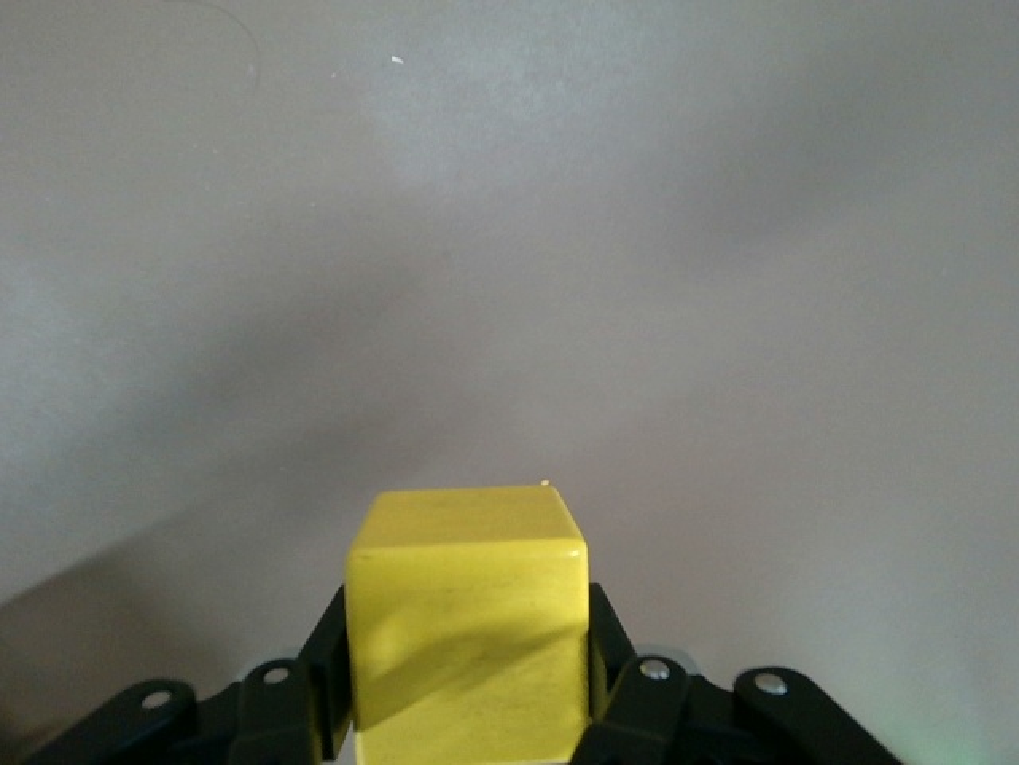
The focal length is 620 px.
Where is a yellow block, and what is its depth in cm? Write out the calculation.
Pixel: (465, 577)
Edges: (349, 625), (586, 625)
Apparent size = 586 - 349 = 237 px
Real size ≈ 4.8 cm
Distance from the camera = focal length * real size / apparent size = 620 * 4.8 / 237 = 12.6 cm
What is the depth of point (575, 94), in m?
0.350
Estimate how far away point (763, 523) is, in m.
0.464
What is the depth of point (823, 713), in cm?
9.8
